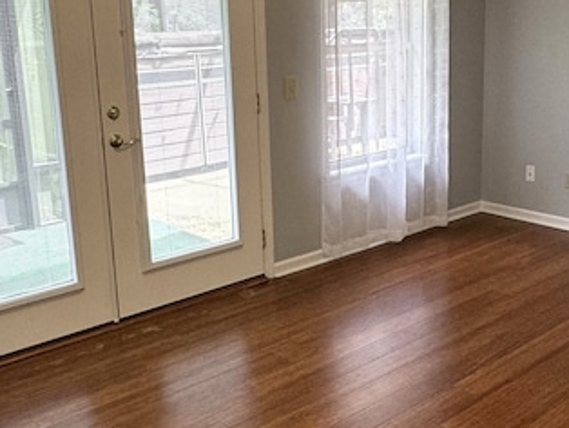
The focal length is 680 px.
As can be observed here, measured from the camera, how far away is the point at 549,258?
164 inches

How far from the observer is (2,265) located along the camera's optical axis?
3.14 m

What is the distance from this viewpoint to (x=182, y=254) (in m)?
3.69

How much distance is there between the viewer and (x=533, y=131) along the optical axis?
15.6 feet

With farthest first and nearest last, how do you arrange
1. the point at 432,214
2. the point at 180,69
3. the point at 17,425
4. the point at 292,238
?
the point at 432,214 > the point at 292,238 > the point at 180,69 > the point at 17,425

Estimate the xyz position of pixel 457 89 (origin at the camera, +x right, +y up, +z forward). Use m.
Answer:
(1.26, 0.91, 4.83)

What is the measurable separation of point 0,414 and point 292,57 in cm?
226

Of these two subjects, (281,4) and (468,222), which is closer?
(281,4)

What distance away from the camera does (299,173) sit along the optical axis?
13.2 ft

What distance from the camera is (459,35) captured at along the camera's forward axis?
15.5 feet

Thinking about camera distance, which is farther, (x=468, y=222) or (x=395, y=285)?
(x=468, y=222)

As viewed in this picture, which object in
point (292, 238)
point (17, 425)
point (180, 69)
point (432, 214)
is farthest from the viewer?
point (432, 214)

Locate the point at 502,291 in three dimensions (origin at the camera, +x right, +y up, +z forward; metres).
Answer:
(1.21, -0.42, 3.71)

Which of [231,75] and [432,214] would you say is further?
[432,214]

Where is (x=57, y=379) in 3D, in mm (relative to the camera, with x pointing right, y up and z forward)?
(-952, -695, 3038)

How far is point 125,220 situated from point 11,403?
96 centimetres

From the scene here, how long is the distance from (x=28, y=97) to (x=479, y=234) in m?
3.07

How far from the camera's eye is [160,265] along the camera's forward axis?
11.9ft

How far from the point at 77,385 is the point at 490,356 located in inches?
69.8

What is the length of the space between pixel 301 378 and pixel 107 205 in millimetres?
1244

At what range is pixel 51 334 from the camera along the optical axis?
10.9 ft

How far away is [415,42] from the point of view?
434 cm

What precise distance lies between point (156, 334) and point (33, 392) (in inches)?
25.2
